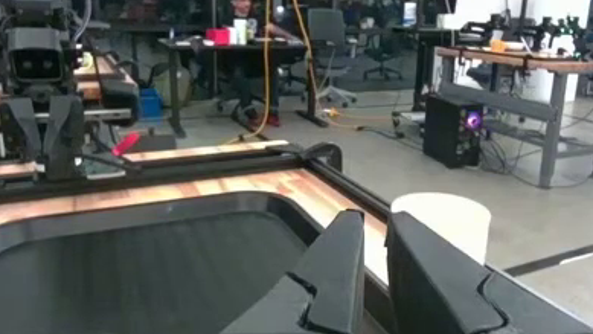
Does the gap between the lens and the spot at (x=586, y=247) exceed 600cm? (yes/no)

No

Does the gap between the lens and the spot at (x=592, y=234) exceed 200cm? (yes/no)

Yes

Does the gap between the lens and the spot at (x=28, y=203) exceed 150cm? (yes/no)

No

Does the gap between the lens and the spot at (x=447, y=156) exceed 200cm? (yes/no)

Yes

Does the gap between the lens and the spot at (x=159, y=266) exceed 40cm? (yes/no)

Yes

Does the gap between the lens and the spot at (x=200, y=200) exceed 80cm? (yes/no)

No

